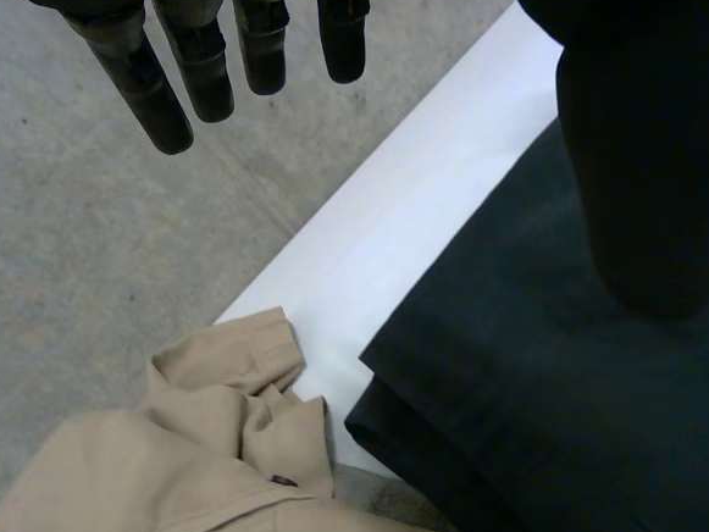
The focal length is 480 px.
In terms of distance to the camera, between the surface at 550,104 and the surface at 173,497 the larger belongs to the surface at 550,104.
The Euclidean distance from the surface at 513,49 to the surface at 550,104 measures 22.6 cm.
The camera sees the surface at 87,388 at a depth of 58.3 cm.
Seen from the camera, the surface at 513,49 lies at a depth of 65.2 cm.
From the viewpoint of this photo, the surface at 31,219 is 53.2 cm away.
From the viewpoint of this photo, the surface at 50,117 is 52.8 cm away.
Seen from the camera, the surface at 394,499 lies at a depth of 25.6 cm.
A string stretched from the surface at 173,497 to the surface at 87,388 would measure 39.1 cm.
